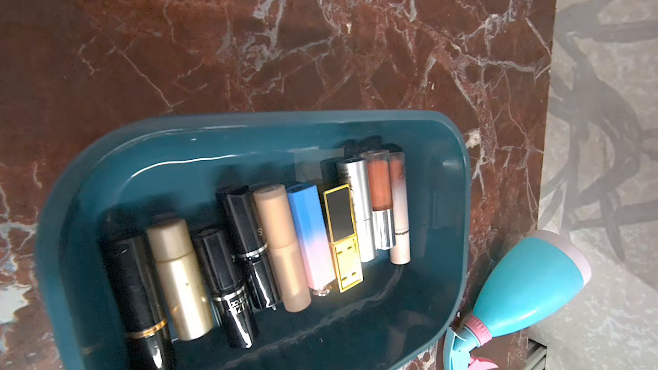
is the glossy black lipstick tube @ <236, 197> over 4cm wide No.
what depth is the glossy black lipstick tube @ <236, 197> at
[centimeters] Roughly 18.1cm.
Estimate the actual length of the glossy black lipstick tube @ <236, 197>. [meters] Roughly 0.077m.
